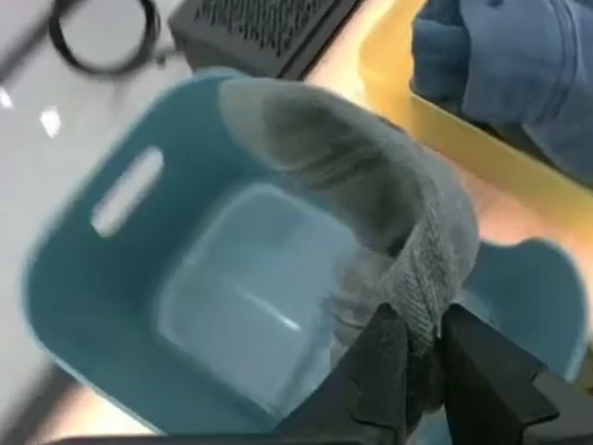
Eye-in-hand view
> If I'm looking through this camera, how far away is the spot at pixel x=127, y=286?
Around 35.5 centimeters.
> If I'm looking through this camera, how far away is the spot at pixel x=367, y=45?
Around 38.3 centimeters.
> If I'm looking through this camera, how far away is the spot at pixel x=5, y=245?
Around 138.9 centimeters.
